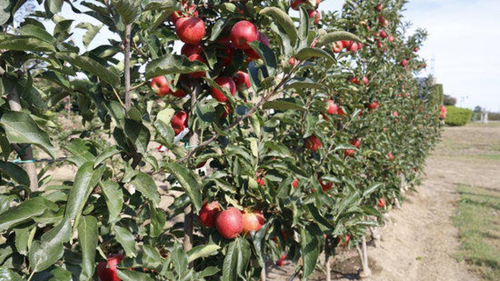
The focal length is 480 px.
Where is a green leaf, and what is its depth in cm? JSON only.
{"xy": [90, 66], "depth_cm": 73.8}
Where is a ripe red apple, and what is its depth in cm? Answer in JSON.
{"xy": [229, 223], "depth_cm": 101.5}
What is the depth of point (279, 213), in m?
1.123
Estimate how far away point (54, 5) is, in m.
0.814
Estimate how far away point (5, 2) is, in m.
0.747
